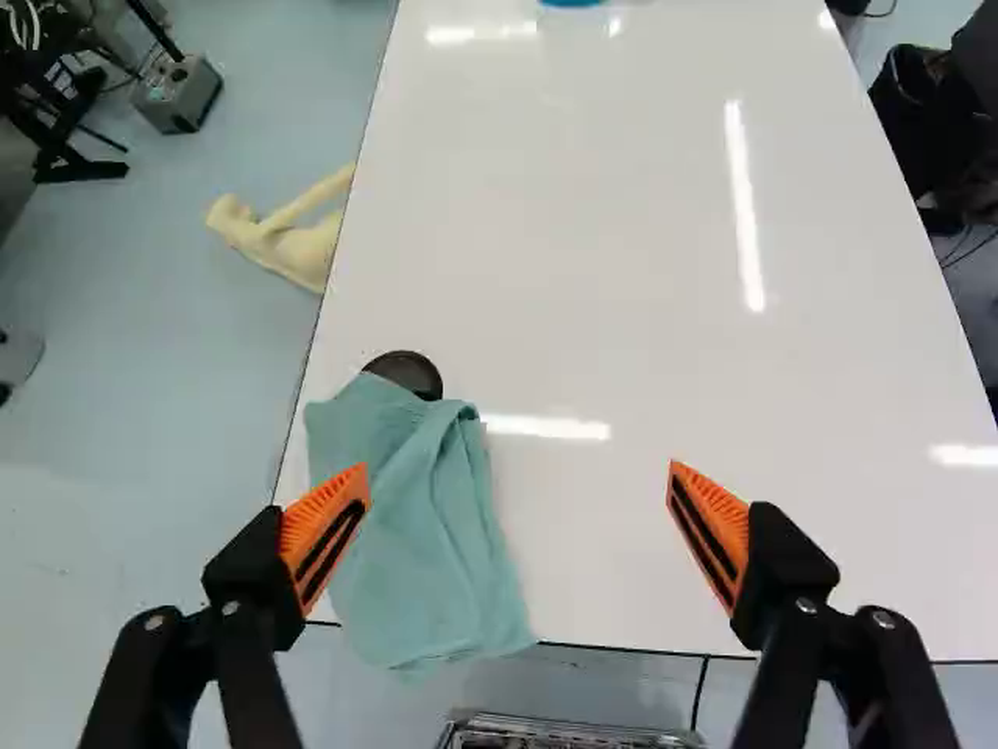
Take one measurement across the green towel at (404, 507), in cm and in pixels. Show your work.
Real span ≈ 23.4 cm
Edge pixels: (368, 362), (442, 660)
Apparent span = sqrt((442 - 368)^2 + (660 - 362)^2) = 307 px
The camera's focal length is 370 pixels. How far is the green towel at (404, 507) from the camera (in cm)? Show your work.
Depth = focal length * real span / apparent span = 370 * 23.4 / 307 = 28.2 cm
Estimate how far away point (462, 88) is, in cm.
45.8
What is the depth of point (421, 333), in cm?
34.3
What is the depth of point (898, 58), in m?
0.928
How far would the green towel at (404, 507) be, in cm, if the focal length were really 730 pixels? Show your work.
Depth = focal length * real span / apparent span = 730 * 23.4 / 307 = 55.6 cm
